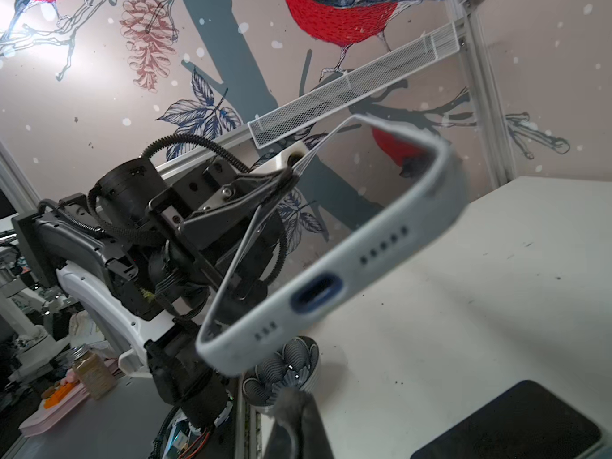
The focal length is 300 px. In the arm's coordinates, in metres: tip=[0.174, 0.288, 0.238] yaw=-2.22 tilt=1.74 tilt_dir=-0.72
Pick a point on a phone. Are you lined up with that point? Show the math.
Phone: pixel (527, 435)
Going straight down, the gripper lands: below the picture
Offset right in the picture ≈ 0.130 m
Offset up in the picture ≈ 0.126 m
Picture right, in the arm's axes = (cos(yaw), sin(yaw)) = (cos(-2.22), sin(-2.22)) = (-0.605, -0.797)
Picture up, in the arm's axes = (-sin(yaw), cos(yaw)) = (0.797, -0.605)
Move = offset right * picture right + offset up * picture up = 0.130 * (-0.605, -0.797) + 0.126 * (0.797, -0.605) = (0.022, -0.180) m
Target = tip + move = (0.174, 0.288) + (0.022, -0.180) = (0.196, 0.108) m
Distance to move = sqrt(0.022^2 + (-0.180)^2) = 0.181 m
Lined up (within 0.02 m)? 0.181 >= 0.02, so no
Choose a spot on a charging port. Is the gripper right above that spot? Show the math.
Charging port: pixel (327, 285)
Going straight down, the gripper lands: below the picture
Offset right in the picture ≈ 0.024 m
Offset up in the picture ≈ -0.022 m (measured in the arm's xy plane; from this camera angle, the point appears above the landing spot)
Picture right, in the arm's axes = (cos(yaw), sin(yaw)) = (cos(-2.22), sin(-2.22)) = (-0.605, -0.797)
Picture up, in the arm's axes = (-sin(yaw), cos(yaw)) = (0.797, -0.605)
Move = offset right * picture right + offset up * picture up = 0.024 * (-0.605, -0.797) + (-0.022) * (0.797, -0.605) = (-0.032, -0.006) m
Target = tip + move = (0.174, 0.288) + (-0.032, -0.006) = (0.142, 0.282) m
Distance to move = sqrt((-0.032)^2 + (-0.006)^2) = 0.033 m
Lined up (within 0.02 m)? 0.033 >= 0.02, so no
